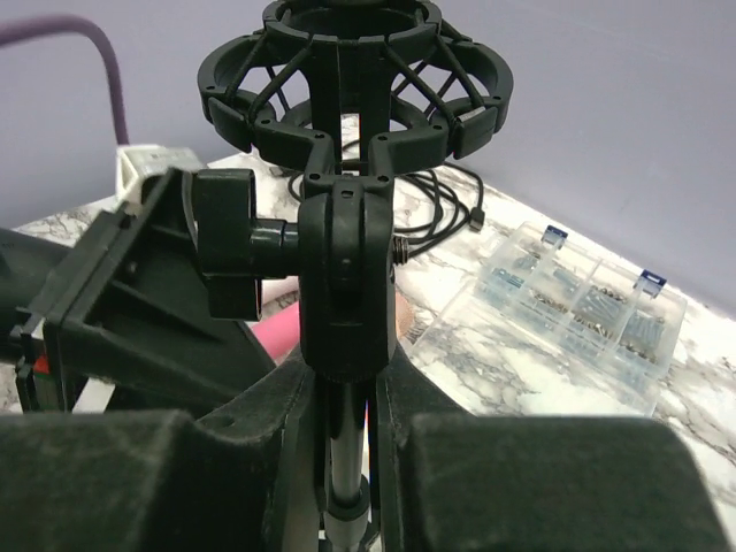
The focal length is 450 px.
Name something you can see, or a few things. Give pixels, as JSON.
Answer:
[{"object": "empty ring-shaped shock mount", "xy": [351, 69]}, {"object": "pink microphone", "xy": [274, 342]}]

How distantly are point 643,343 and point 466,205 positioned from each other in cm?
28.8

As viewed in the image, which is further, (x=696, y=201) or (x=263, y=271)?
(x=696, y=201)

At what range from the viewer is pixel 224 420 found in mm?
74

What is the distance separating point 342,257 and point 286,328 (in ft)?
1.05

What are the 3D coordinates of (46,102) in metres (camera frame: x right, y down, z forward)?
(-0.352, -0.191, 0.484)

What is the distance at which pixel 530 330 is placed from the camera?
47.4 cm

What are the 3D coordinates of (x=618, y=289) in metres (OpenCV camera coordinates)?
(0.278, 0.012, 0.504)

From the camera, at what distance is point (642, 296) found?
19.65 inches

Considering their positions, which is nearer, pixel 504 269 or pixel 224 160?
pixel 504 269

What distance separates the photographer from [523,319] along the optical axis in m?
0.48

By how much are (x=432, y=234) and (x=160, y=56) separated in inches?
15.83

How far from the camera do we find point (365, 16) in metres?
0.15

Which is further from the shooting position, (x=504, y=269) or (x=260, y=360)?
(x=504, y=269)

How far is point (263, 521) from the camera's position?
0.06 meters

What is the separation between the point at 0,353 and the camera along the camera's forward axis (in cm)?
17.4

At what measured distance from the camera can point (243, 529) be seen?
0.05 metres

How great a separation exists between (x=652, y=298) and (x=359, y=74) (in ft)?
1.62
